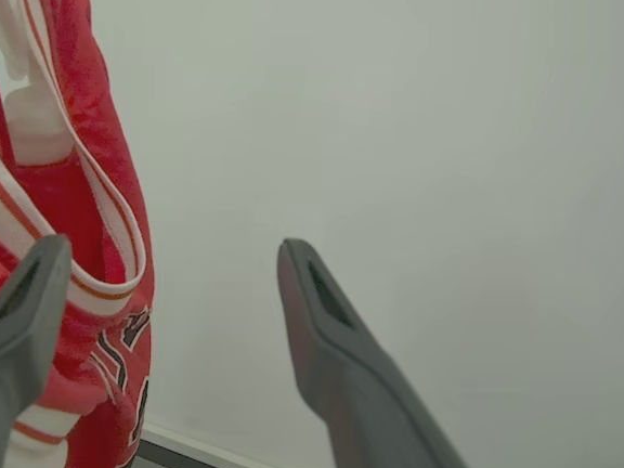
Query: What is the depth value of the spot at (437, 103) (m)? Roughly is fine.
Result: I'd estimate 0.54 metres.
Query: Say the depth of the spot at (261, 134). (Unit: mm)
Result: It's 608 millimetres away.
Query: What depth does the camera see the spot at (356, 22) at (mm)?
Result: That's 541 millimetres.
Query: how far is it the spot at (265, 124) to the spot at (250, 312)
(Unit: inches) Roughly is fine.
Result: 10 inches
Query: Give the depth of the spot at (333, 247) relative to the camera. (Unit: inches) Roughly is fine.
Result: Estimated at 24 inches.
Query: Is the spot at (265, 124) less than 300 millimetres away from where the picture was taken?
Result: no
